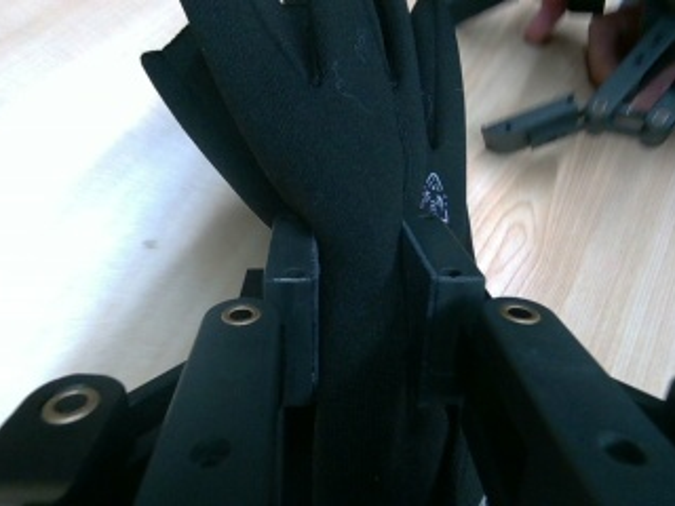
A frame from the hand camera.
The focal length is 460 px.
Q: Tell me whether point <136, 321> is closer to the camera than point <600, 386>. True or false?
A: false
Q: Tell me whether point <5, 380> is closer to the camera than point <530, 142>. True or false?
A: true
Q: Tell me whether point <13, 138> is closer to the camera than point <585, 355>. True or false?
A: false
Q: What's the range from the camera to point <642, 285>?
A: roughly 9.1 inches
